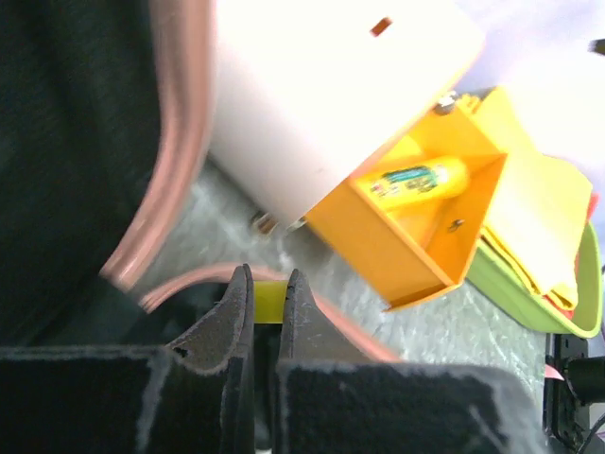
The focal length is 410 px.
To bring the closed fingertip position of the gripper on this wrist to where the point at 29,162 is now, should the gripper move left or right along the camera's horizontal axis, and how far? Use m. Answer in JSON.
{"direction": "left", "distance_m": 0.091}

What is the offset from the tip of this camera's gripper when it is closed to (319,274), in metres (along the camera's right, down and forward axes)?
(0.029, 0.036, 0.318)

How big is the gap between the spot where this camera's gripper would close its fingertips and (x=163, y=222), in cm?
12.5

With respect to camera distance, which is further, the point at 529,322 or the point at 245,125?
the point at 529,322

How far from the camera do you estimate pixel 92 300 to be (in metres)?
0.227

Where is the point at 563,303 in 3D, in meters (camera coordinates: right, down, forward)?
(0.358, 0.104, 0.560)

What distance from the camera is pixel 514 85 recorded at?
636mm

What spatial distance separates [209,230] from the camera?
1.369ft

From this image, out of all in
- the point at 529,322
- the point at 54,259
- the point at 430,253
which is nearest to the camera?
the point at 54,259

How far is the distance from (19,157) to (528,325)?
66.3 centimetres

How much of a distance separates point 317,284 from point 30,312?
304 millimetres

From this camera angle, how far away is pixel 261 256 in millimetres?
437

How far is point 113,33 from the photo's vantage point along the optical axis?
14.2cm

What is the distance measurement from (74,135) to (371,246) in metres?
0.232

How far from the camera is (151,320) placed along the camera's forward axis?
0.840 ft

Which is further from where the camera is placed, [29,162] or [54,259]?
[54,259]

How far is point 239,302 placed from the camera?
0.349 ft

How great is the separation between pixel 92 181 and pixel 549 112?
68.3cm

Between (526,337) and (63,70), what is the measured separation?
0.678 meters

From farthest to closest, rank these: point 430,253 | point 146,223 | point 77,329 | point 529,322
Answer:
point 529,322 > point 430,253 > point 146,223 > point 77,329

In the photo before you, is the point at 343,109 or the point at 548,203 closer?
the point at 343,109

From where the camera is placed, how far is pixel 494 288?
1.868 ft

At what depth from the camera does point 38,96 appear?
0.132 m

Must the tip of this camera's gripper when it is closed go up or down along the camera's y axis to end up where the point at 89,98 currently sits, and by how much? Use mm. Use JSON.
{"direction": "up", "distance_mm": 67}

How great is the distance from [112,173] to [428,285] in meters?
0.241

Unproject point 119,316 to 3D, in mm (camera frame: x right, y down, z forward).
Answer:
(-106, 52, 233)

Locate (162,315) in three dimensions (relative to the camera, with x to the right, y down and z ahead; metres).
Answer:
(-0.092, 0.058, 0.266)
